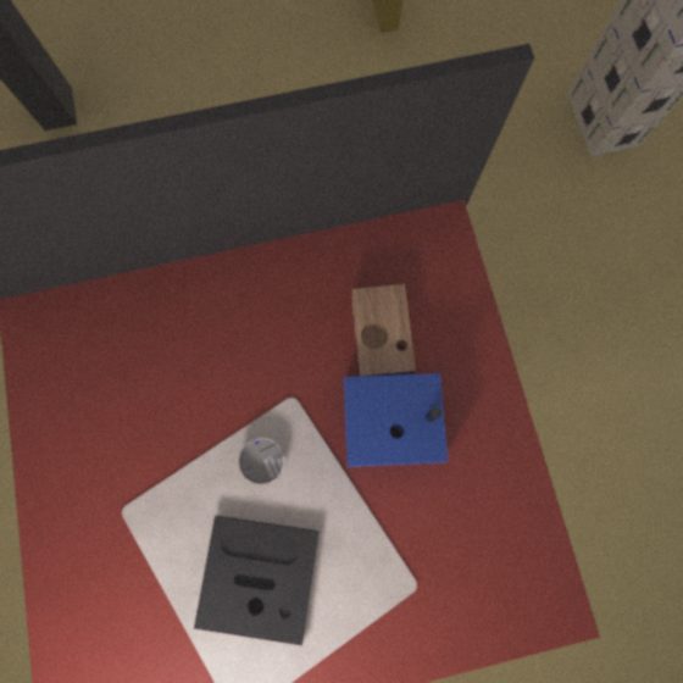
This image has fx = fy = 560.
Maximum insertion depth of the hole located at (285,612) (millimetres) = 5
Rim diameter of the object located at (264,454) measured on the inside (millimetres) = 67
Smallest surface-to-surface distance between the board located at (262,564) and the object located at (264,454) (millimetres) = 53
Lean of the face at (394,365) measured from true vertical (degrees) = 89
